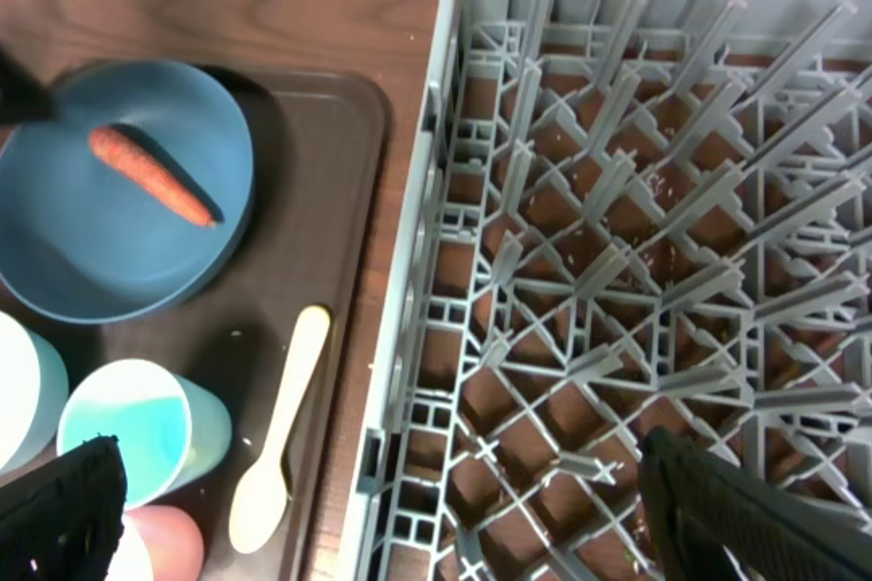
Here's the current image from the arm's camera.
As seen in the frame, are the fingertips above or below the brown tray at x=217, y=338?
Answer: below
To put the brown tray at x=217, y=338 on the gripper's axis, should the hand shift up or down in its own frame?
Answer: down
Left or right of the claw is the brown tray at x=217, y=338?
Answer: left
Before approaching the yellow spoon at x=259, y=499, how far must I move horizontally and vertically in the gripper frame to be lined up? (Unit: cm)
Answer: left 7.3 centimetres; down 19.0 centimetres
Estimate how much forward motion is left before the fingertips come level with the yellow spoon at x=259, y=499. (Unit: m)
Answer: 0.174 metres
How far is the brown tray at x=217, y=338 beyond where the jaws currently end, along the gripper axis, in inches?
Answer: 9.9 inches
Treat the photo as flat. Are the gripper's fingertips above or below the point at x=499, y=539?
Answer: above
